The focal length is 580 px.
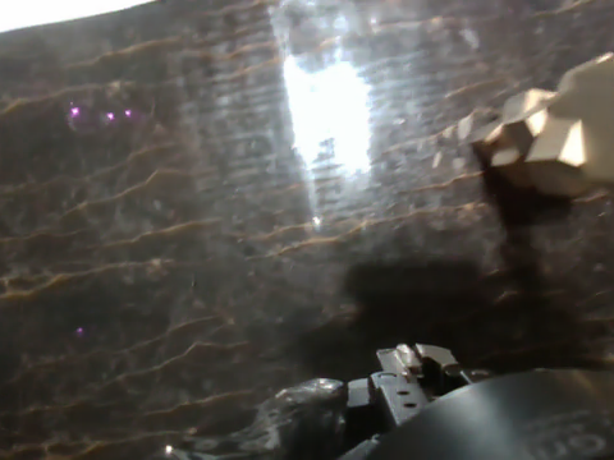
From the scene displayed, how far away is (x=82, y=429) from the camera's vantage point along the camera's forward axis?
49.2 cm

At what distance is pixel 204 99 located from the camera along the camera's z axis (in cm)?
46.4

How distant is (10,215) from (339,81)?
290 mm

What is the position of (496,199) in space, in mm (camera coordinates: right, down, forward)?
(150, -24, 458)

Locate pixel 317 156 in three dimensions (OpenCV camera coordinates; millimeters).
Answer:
(9, -59, 463)

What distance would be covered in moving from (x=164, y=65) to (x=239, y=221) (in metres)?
0.137

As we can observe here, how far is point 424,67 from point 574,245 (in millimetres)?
185

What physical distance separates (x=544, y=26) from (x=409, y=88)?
0.366 ft

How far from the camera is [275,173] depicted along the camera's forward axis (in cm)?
46.6

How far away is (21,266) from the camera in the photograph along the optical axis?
48.3 cm

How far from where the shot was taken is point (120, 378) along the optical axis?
48.7 cm

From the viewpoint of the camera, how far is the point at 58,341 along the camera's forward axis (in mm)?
487

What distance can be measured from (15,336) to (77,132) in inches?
7.03

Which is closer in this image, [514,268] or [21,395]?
[514,268]

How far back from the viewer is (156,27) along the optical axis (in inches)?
18.18

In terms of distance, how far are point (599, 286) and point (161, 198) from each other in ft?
1.172

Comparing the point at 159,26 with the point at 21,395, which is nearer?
the point at 159,26

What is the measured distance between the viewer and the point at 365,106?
0.458m

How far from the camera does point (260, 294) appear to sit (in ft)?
1.557

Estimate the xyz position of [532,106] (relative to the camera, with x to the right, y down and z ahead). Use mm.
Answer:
(137, -75, 351)
